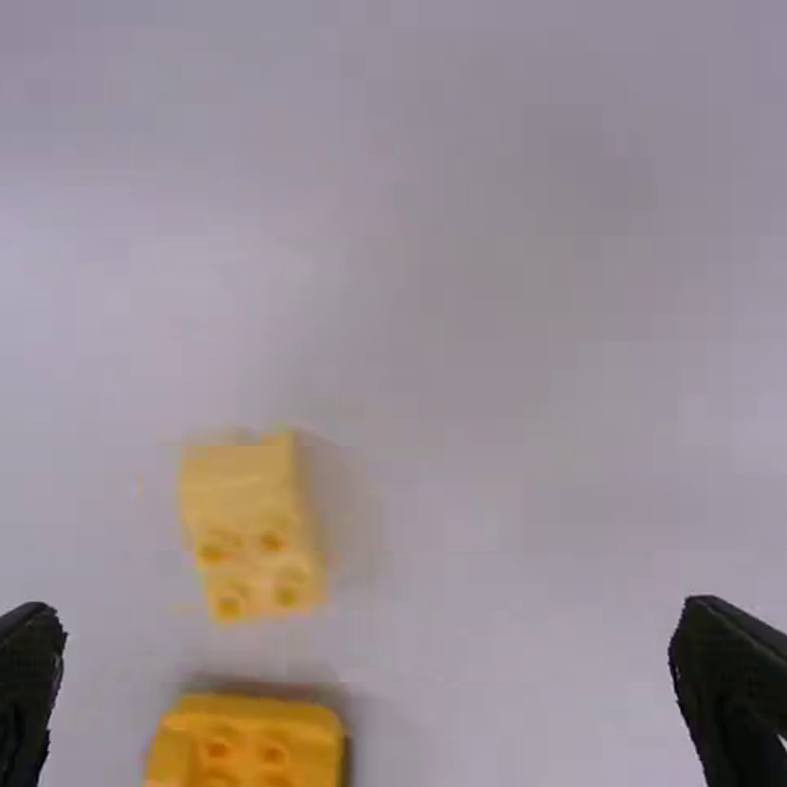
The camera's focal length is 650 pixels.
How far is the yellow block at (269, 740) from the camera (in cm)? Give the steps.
Real size ≈ 5.2 cm
Edges: (154, 740), (343, 740)
Apparent size = 343 − 154 = 189 px
Depth = focal length × real size / apparent size = 650 × 5.2 / 189 = 17.9 cm
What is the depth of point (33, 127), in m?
0.164
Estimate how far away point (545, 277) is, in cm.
16.5
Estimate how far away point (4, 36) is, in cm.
15.9
